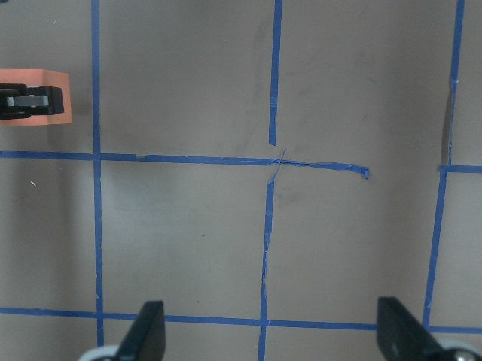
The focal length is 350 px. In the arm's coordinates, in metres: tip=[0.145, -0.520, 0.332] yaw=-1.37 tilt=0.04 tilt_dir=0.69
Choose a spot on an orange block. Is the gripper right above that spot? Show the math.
Orange block: at (28, 77)
Going straight down, the gripper lands at: (257, 205)
Gap right in the image ≈ -0.239 m
Gap up in the image ≈ 0.158 m
Image right, in the arm's axes = (cos(yaw), sin(yaw)) = (cos(-1.37), sin(-1.37)) = (0.199, -0.980)
Image up, in the arm's axes = (-sin(yaw), cos(yaw)) = (0.980, 0.199)
Move = gap right × image right + gap up × image up = -0.239 × (0.199, -0.980) + 0.158 × (0.980, 0.199) = (0.107, 0.266) m
New position = tip + move = (0.145, -0.520) + (0.107, 0.266) = (0.252, -0.254) m
Distance to move = √(0.107² + 0.266²) = 0.287 m
Lined up (within 0.02 m)? 0.287 ≥ 0.02, so no
